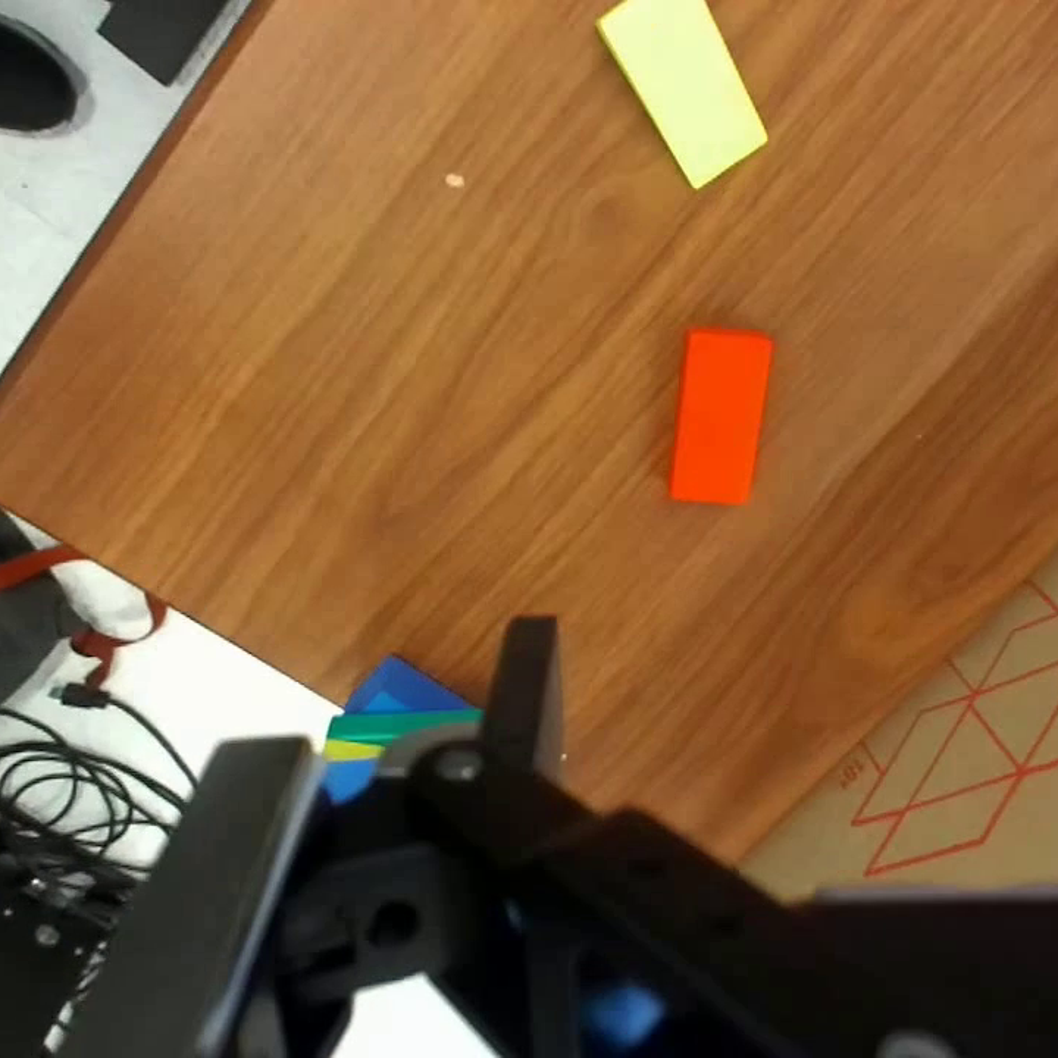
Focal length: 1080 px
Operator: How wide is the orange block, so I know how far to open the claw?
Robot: 0.029 metres
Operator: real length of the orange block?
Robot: 0.063 metres
